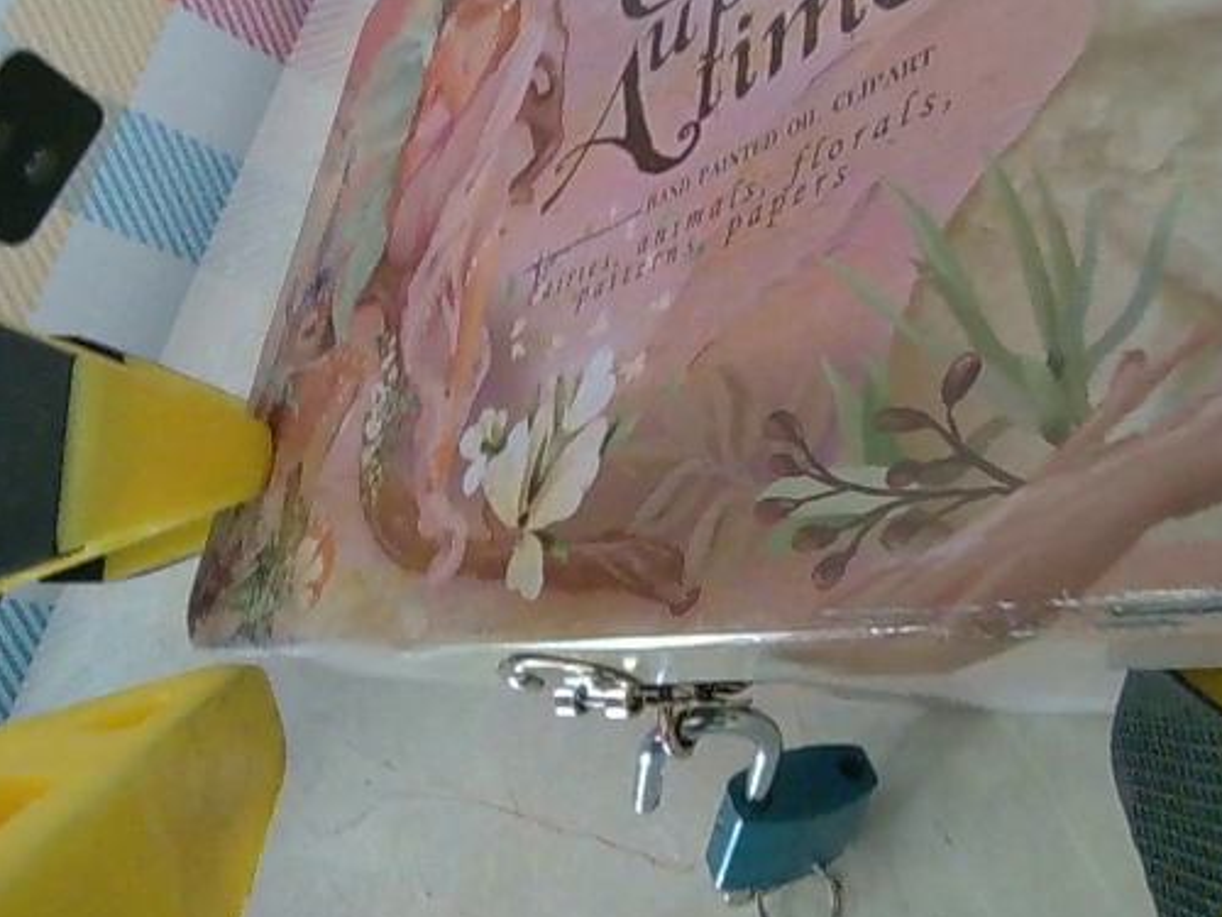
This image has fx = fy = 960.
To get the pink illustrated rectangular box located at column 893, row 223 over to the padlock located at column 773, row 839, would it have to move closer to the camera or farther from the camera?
farther
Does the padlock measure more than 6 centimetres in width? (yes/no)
no
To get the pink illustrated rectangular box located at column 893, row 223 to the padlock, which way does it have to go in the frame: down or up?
down
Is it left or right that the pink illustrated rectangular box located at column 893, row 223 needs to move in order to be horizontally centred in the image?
left
